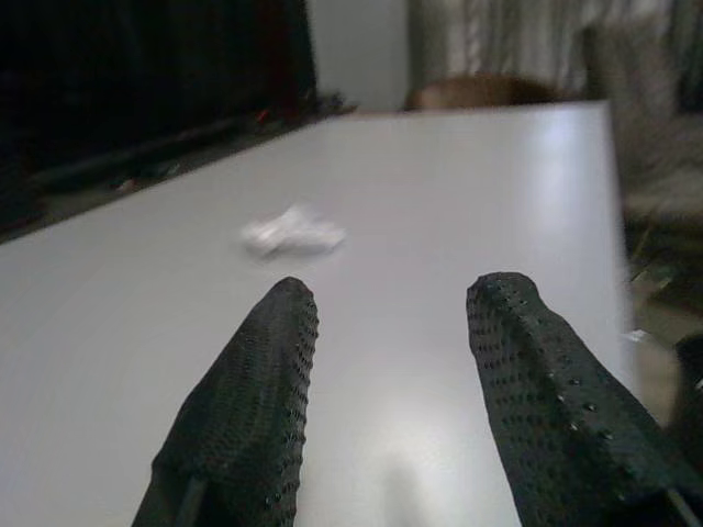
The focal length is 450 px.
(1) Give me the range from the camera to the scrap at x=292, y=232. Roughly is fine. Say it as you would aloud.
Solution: forty-three centimetres
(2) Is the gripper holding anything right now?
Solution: No, its two fingers are open with nothing between them.
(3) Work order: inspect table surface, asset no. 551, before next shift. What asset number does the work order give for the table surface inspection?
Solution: Asset no. 551
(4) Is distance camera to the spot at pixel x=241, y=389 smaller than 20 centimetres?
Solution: yes
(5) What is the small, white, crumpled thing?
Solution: It looks like a crumpled piece of tissue, paper or thin plastic, but it's too blurry to be sure.
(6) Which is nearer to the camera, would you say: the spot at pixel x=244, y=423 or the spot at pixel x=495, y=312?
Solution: the spot at pixel x=244, y=423
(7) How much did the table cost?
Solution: I can't tell the table's price from the photo.
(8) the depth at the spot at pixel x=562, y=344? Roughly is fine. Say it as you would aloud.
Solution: seven centimetres
